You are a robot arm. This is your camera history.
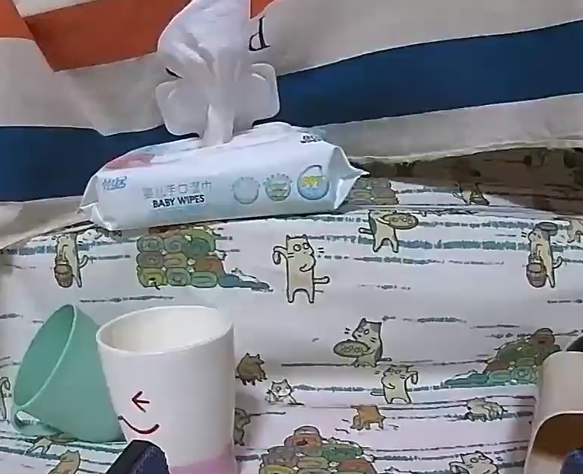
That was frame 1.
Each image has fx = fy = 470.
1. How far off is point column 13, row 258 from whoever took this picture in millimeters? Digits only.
366
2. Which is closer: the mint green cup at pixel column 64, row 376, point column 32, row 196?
mint green cup at pixel column 64, row 376
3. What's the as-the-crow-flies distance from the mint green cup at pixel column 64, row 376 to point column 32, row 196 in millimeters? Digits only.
172
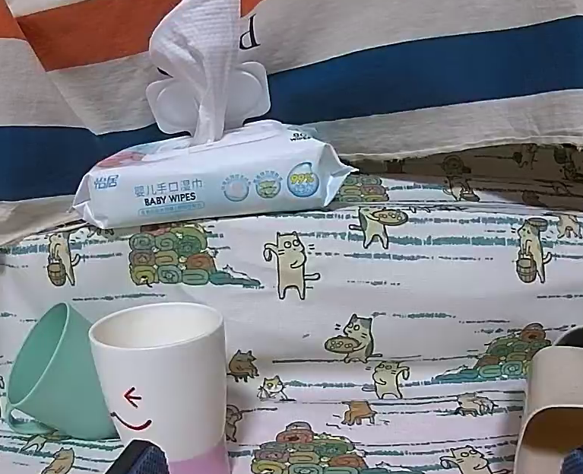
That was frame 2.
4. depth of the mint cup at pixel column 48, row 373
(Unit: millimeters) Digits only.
280
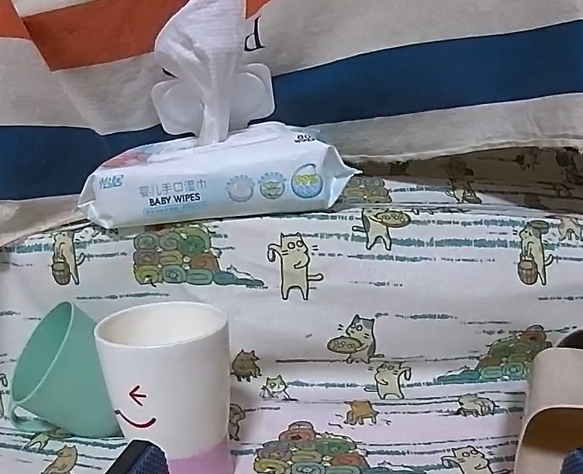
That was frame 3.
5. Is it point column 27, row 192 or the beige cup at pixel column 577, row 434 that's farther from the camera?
point column 27, row 192
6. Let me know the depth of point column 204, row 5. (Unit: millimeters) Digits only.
332
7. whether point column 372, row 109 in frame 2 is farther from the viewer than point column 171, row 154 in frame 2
Yes.
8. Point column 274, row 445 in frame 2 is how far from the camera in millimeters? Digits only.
299
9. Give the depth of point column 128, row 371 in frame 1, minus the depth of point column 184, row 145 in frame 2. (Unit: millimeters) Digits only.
-163
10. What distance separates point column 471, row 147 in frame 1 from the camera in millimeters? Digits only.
398
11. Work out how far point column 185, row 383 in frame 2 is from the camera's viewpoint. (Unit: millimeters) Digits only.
226
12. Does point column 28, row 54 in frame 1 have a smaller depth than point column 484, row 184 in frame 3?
Yes.
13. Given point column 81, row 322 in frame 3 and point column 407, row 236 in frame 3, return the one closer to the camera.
point column 81, row 322 in frame 3
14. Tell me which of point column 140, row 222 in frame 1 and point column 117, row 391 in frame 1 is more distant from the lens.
point column 140, row 222 in frame 1
